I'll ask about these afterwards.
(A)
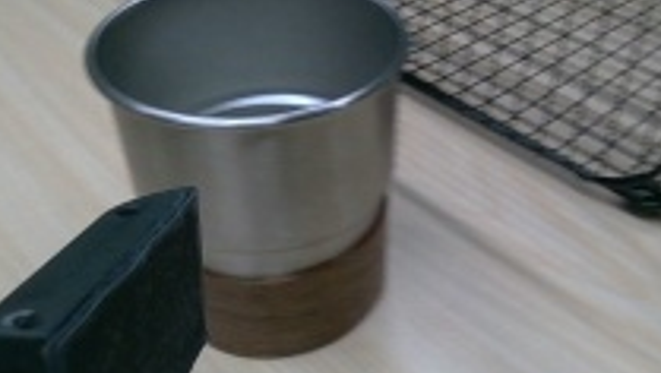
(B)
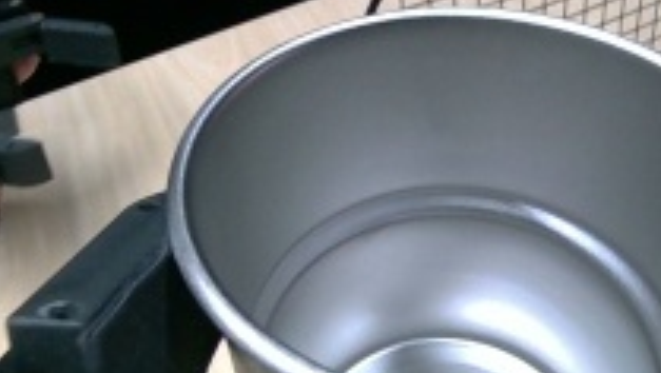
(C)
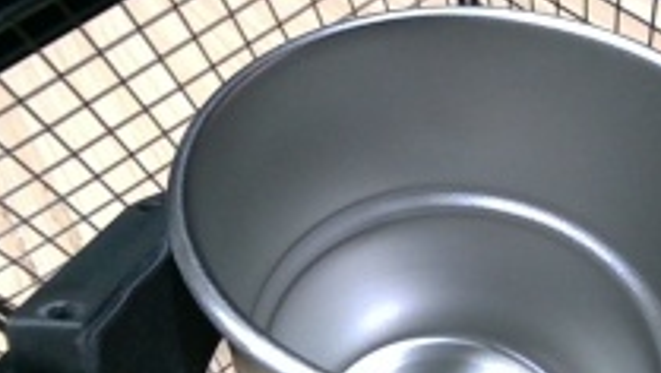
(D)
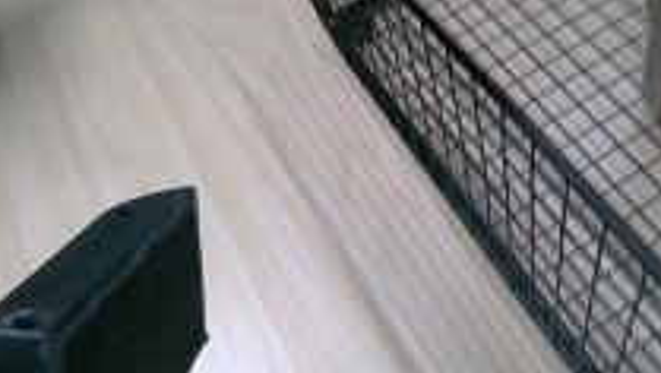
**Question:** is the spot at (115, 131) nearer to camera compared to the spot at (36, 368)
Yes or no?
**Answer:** No.

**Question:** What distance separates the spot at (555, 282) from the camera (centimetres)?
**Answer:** From the look of it, the spot at (555, 282) is 23.9 cm from the camera.

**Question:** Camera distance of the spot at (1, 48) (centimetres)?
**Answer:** From the viewpoint of this photo, the spot at (1, 48) is 40.2 cm away.

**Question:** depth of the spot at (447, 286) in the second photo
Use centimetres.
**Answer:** The camera depth at the spot at (447, 286) in the second photo is 13.8 cm.

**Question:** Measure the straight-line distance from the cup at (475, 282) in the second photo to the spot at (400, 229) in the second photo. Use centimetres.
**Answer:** As the crow flies, the cup at (475, 282) in the second photo to the spot at (400, 229) in the second photo is 1.9 cm.

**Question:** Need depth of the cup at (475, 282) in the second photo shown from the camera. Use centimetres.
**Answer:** The camera is separated from the cup at (475, 282) in the second photo shown by 13.7 cm.

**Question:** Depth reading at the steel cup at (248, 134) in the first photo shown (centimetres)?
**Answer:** From the look of it, the steel cup at (248, 134) in the first photo shown is 14.7 cm from the camera.

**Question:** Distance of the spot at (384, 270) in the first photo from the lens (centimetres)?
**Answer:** From where the picture was taken, the spot at (384, 270) in the first photo is about 21.5 cm away.

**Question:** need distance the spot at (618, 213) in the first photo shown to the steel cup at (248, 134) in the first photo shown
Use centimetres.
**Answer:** The direct distance between the spot at (618, 213) in the first photo shown and the steel cup at (248, 134) in the first photo shown works out to 15.6 cm.

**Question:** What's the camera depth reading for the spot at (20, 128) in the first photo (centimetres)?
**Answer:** From the lens, the spot at (20, 128) in the first photo is about 29.2 cm away.

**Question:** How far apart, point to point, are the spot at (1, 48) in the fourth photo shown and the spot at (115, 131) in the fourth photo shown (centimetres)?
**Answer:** From the spot at (1, 48) in the fourth photo shown to the spot at (115, 131) in the fourth photo shown it is 11.2 cm.

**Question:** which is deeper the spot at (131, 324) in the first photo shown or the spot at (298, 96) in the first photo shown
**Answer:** As for the spot at (131, 324) in the first photo shown and the spot at (298, 96) in the first photo shown, the farther away is the spot at (298, 96) in the first photo shown.

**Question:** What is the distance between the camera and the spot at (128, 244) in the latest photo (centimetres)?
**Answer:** The camera depth at the spot at (128, 244) in the latest photo is 8.1 cm.

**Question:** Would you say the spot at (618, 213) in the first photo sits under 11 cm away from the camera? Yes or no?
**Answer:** No.

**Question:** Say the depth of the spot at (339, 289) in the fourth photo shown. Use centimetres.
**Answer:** Measured from the camera, the spot at (339, 289) in the fourth photo shown is 26.4 cm away.

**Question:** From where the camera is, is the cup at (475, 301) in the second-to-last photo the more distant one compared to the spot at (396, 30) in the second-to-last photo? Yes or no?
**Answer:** Yes.

